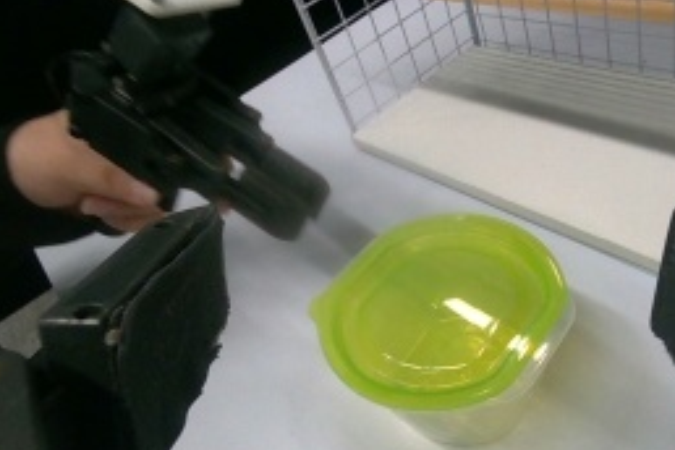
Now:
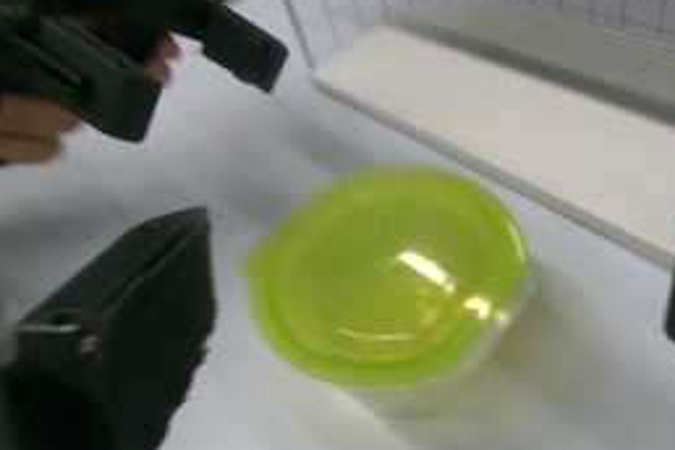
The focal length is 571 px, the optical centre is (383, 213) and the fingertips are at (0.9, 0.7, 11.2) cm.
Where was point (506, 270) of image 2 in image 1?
[548, 305]
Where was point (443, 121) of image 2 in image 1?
[480, 172]
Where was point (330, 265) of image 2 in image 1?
[390, 306]
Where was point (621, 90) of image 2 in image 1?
[644, 131]
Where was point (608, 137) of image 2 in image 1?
[636, 176]
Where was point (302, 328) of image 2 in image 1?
[367, 363]
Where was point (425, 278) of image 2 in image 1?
[476, 315]
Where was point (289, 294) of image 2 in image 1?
[354, 333]
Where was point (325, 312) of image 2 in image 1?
[387, 348]
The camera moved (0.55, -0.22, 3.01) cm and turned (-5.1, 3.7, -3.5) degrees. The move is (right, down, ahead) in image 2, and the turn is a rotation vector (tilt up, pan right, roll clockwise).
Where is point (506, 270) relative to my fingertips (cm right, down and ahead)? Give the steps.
In image 1: (548, 305)
Lens distortion: small
With the camera's turn undone = (548, 305) rotated by (5.1, -3.7, 3.5) degrees = (503, 261)
Disparity in y = 261 - 270 = -9 px, too small to triangulate
Depth by eye ≈ 20.1 cm
Right of the camera = (x - centre x) × depth / focal length = (506 - 383) × 20.1 / 571 = 4.3 cm
Down from the camera = (y - centre y) × depth / focal length = (270 - 213) × 20.1 / 571 = 2.0 cm
From the fingertips = (right, down, depth) - fingertips = (4.3, 2.0, 20.1) - (0.9, 0.7, 11.2) = (3.4, 1.3, 8.9) cm
Between the fingers? no
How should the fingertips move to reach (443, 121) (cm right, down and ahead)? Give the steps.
In image 1: (480, 172)
Lens distortion: small
With the camera's turn undone = (480, 172) rotated by (5.1, -3.7, 3.5) degrees = (447, 126)
Disparity in y = 126 - 121 = 5 px, too small to triangulate
Depth by eye ≈ 35.1 cm
Right of the camera = (x - centre x) × depth / focal length = (443 - 383) × 35.1 / 571 = 3.7 cm
Down from the camera = (y - centre y) × depth / focal length = (121 - 213) × 35.1 / 571 = -5.7 cm
From the fingertips = (right, down, depth) - fingertips = (3.7, -5.7, 35.1) - (0.9, 0.7, 11.2) = (2.8, -6.4, 23.9) cm
Between the fingers? no
